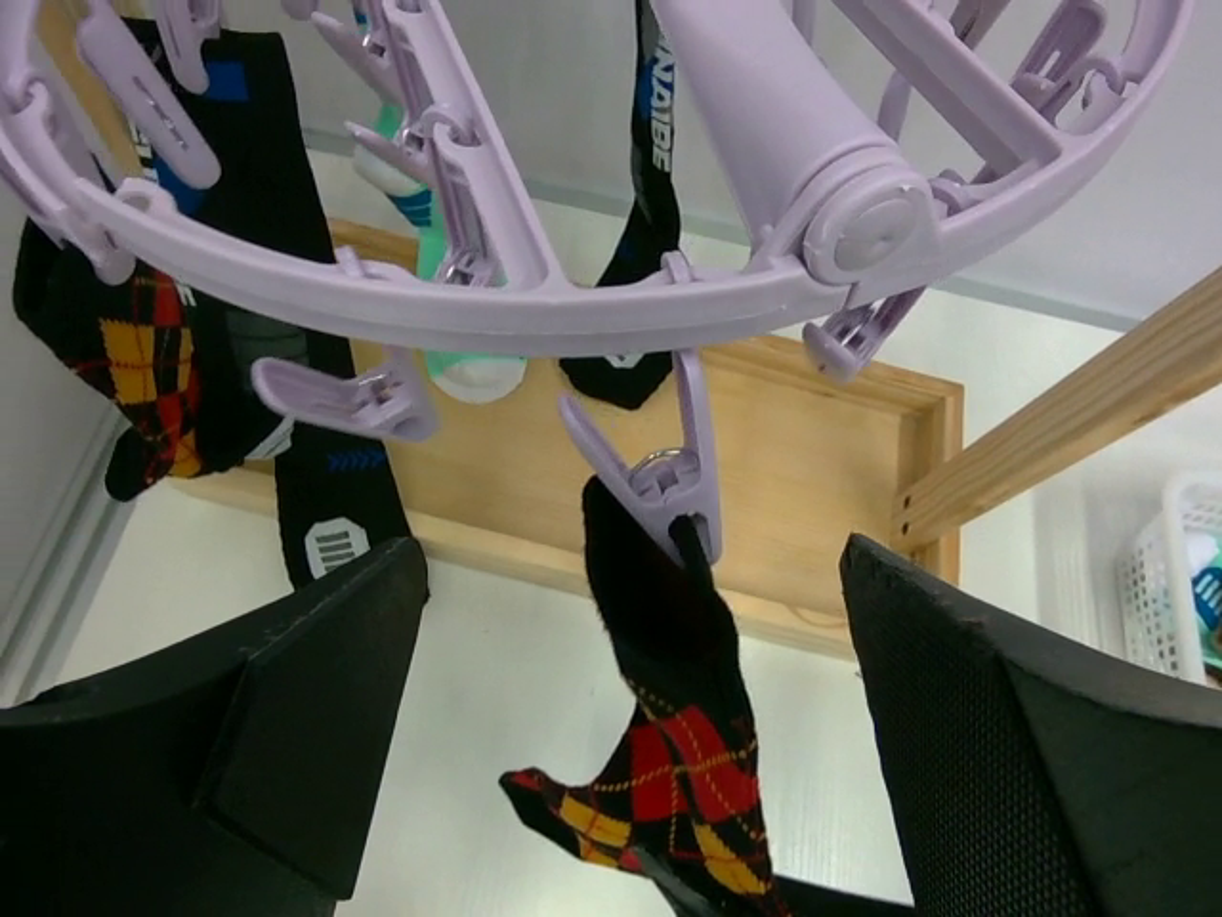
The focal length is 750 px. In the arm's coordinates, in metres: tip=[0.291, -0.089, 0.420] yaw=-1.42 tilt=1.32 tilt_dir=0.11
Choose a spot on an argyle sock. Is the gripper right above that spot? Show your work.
Argyle sock: at (673, 650)
Going straight down, the gripper lands at: (534, 739)
Offset right in the picture ≈ 0.027 m
Offset up in the picture ≈ -0.002 m
Picture right, in the arm's axes = (cos(yaw), sin(yaw)) = (cos(-1.42), sin(-1.42)) = (0.150, -0.989)
Picture up, in the arm's axes = (-sin(yaw), cos(yaw)) = (0.989, 0.150)
Move = offset right × picture right + offset up × picture up = 0.027 × (0.150, -0.989) + (-0.002) × (0.989, 0.150) = (0.002, -0.027) m
Goal = tip + move = (0.291, -0.089) + (0.002, -0.027) = (0.293, -0.116) m
Distance to move = √(0.002² + (-0.027)²) = 0.027 m
Lined up (within 0.02 m)? 0.027 ≥ 0.02, so no
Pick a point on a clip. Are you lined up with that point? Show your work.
Clip: at (659, 486)
Going straight down, the gripper lands at: (534, 739)
Offset right in the picture ≈ 0.014 m
Offset up in the picture ≈ 0.031 m
Picture right, in the arm's axes = (cos(yaw), sin(yaw)) = (cos(-1.42), sin(-1.42)) = (0.150, -0.989)
Picture up, in the arm's axes = (-sin(yaw), cos(yaw)) = (0.989, 0.150)
Move = offset right × picture right + offset up × picture up = 0.014 × (0.150, -0.989) + 0.031 × (0.989, 0.150) = (0.033, -0.009) m
Goal = tip + move = (0.291, -0.089) + (0.033, -0.009) = (0.324, -0.098) m
Distance to move = √(0.033² + (-0.009)²) = 0.034 m
Lined up (within 0.02 m)? 0.034 ≥ 0.02, so no
